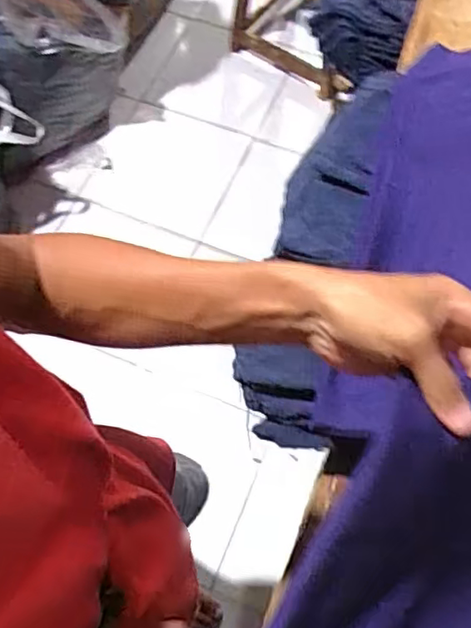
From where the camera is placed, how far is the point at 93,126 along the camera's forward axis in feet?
6.374

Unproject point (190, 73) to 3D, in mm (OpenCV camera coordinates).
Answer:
(-182, -985, 2390)

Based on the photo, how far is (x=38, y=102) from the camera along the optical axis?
173.6cm

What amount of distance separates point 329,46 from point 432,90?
451mm

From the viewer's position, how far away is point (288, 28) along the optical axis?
218.1 centimetres

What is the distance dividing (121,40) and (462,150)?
1.307 meters

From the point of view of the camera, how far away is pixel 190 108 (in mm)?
1978

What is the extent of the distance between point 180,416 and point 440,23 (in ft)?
3.629

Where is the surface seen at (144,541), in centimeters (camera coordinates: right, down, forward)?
(-7.7, 19.2, 50.8)

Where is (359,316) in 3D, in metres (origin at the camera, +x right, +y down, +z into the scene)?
(0.071, 0.001, 0.333)

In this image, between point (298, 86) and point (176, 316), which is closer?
point (176, 316)

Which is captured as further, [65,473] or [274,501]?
[274,501]

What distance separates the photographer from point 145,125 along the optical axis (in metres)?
1.992

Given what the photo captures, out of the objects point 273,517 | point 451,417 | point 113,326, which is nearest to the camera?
point 451,417

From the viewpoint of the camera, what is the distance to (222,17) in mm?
2157

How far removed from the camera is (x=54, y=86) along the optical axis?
1.709 m

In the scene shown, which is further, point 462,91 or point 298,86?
point 298,86

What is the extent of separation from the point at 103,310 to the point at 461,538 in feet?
0.915

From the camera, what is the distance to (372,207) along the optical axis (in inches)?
25.45

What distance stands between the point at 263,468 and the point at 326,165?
960 mm

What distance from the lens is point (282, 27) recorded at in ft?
7.191

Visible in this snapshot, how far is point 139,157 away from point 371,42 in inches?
44.90

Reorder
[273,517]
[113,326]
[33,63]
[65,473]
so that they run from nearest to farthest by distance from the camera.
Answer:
[65,473], [113,326], [273,517], [33,63]
